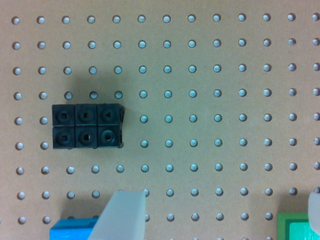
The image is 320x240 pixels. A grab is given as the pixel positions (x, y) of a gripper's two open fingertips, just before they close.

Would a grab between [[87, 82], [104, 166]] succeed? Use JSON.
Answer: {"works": true}

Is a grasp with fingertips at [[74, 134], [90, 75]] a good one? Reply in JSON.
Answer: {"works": false, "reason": "finger_hits_object"}

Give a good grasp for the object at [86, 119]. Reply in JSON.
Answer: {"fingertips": [[91, 93], [93, 156]]}

